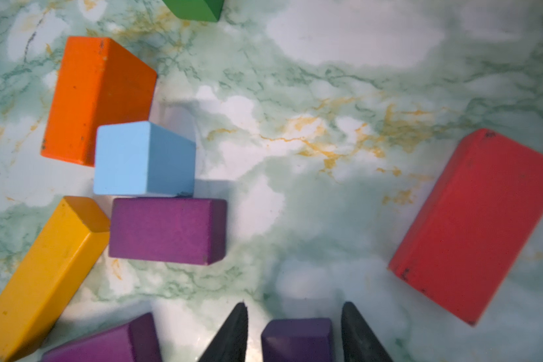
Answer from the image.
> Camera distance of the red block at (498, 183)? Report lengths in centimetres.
Close to 8.0 cm.
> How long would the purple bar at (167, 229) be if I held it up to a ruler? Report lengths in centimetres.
I'd say 6.1 cm.
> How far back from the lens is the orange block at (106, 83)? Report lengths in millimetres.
It's roughly 108 mm from the lens.
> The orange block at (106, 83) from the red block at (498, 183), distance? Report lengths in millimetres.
Looks like 174 mm.
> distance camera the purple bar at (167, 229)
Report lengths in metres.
About 0.108 m from the camera.
